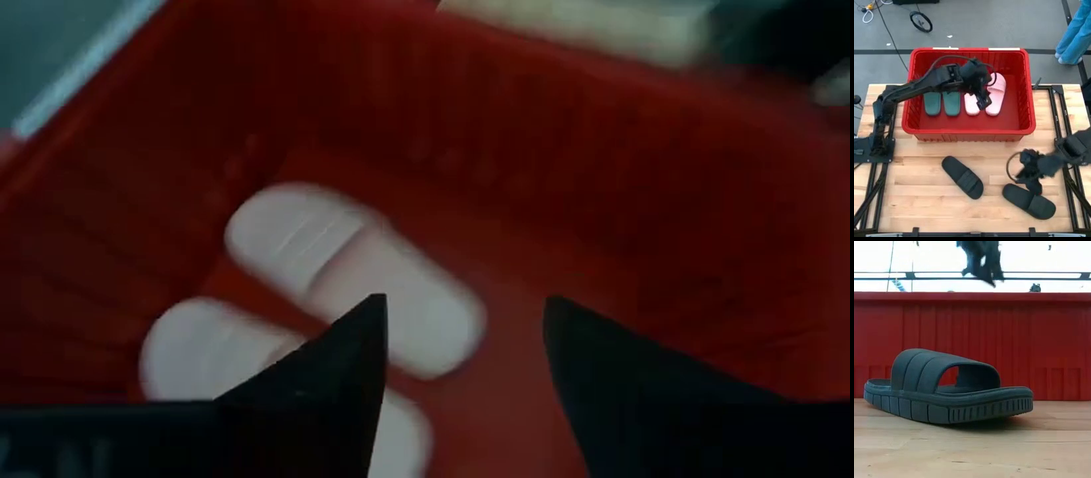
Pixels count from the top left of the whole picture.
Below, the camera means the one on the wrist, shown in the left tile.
Along the gripper's pointing direction, the pink slides near (x=333, y=271) lies ahead of the fingertips by 0.233 m.
The lateral correction needed for the pink slides near (x=333, y=271) is to the left.
